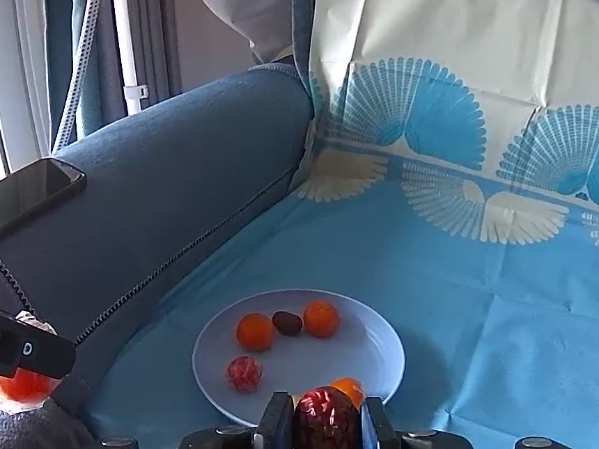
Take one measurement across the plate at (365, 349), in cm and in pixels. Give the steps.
Physical size ≈ 20.1 cm
Opposite edges: (193, 370), (397, 334)
Size in the image = sqrt((397 - 193)^2 + (370 - 334)^2) = 207 px
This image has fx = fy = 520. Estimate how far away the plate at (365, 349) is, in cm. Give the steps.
Depth = focal length * physical size / size in the image = 520 * 20.1 / 207 = 50.5 cm
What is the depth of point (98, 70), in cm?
95.2
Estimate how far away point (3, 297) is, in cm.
38.1
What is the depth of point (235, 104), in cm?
72.1
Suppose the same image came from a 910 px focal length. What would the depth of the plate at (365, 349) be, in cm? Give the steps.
Depth = focal length * physical size / size in the image = 910 * 20.1 / 207 = 88.4 cm
